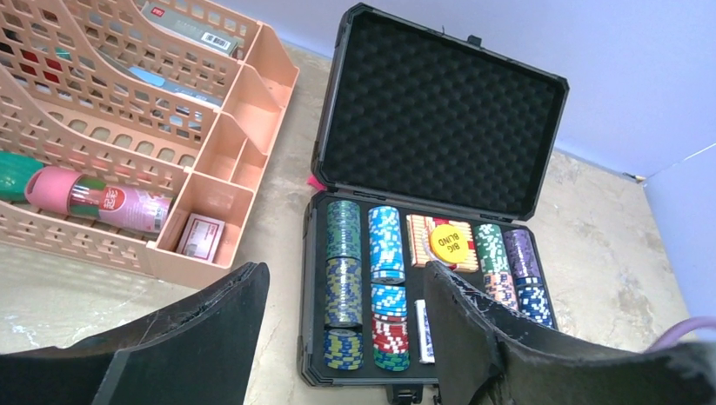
quick check: the pink bottle at pixel <103, 203> or the case at pixel <442, 116> closer to cam? pink bottle
quick check: pixel <606, 43> or the yellow BIG BLIND button at pixel <449, 242> closer to cam? yellow BIG BLIND button at pixel <449, 242>
quick check: pixel <441, 94> or pixel <703, 43> closer to cam? pixel <441, 94>
quick check: pixel <178, 149> or pixel <172, 335> closer to cam? pixel <172, 335>
Give the depth of pixel <384, 279> relative to the camera. Answer in centimetres. Round it. 41
